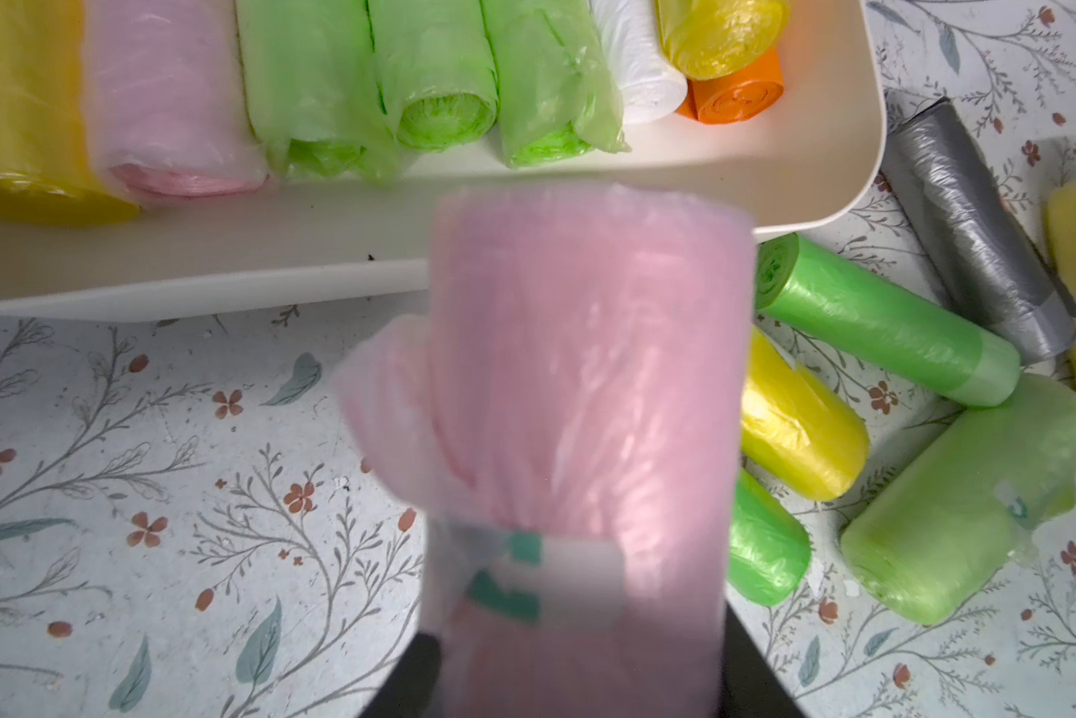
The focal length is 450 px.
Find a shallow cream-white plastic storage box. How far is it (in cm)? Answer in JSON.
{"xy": [811, 169], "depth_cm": 21.5}
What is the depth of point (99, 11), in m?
0.157
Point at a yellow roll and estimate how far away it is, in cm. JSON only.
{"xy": [806, 438], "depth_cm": 20.0}
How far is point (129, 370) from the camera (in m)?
0.190
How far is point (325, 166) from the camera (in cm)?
19.9
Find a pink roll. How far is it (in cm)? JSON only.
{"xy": [171, 135], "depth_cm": 15.7}
